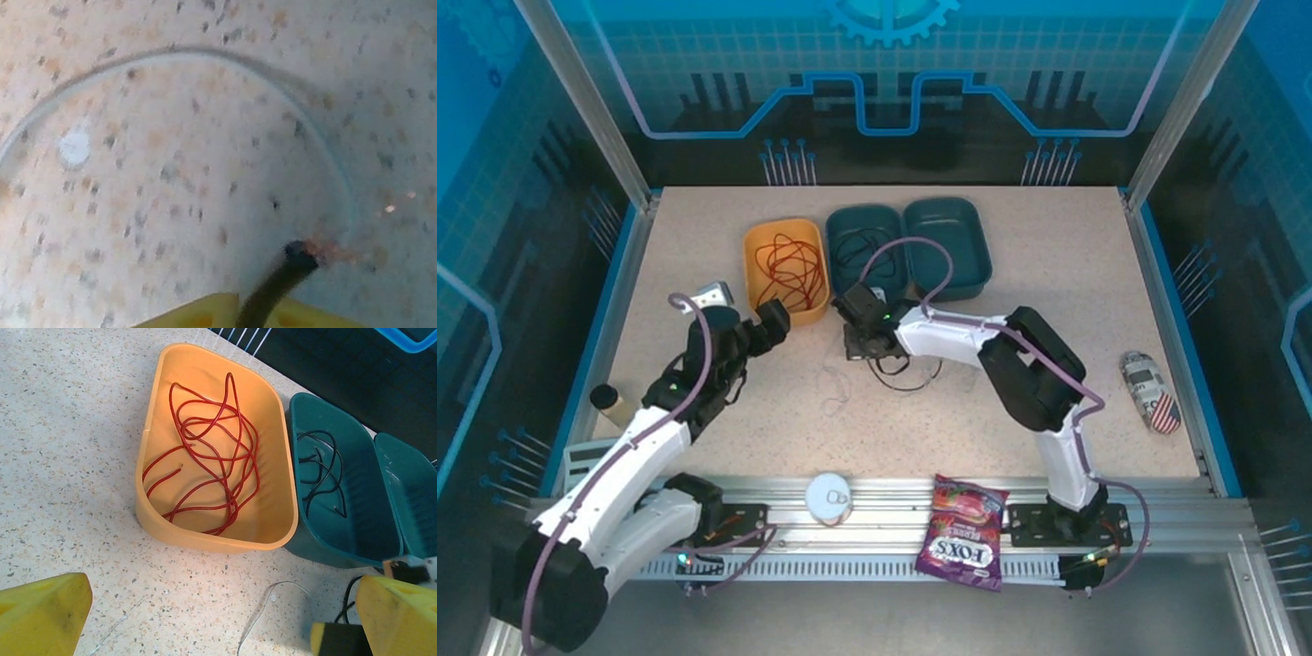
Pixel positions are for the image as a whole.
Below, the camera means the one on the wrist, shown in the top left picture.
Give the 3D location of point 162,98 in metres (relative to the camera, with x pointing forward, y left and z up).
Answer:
(0.110, 0.011, 0.013)

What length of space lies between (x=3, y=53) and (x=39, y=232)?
0.128 ft

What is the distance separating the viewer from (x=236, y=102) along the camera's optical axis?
107 mm

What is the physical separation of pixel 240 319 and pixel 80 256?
0.156 ft

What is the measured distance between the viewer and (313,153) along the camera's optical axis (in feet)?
0.343

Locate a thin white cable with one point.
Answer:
[197,53]

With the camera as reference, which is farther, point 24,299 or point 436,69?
point 24,299

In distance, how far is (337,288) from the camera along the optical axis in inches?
4.15

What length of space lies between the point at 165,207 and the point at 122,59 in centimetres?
3.1

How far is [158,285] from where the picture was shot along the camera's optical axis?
113mm

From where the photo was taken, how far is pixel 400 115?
0.330 feet

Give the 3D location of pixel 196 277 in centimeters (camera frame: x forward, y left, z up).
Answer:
(11.1, 0.4, -2.2)

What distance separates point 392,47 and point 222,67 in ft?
0.108

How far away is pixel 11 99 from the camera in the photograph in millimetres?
117

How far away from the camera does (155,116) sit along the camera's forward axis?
11.1cm

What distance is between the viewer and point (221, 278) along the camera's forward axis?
0.110 metres
